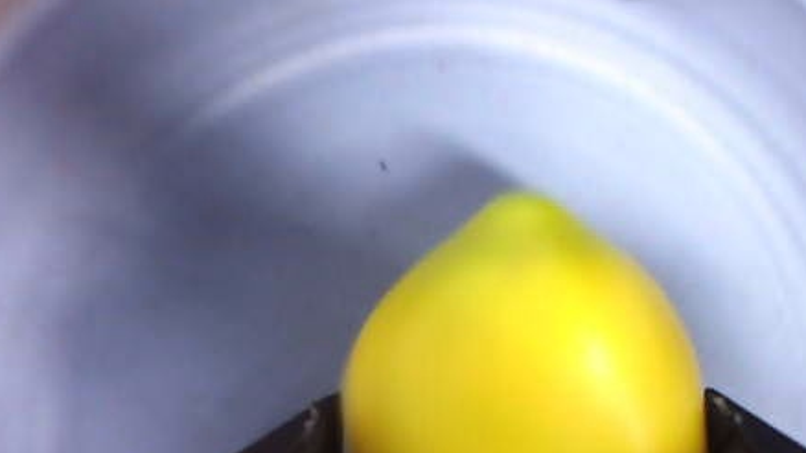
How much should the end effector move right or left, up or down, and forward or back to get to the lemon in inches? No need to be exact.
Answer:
right 0, up 1, back 1
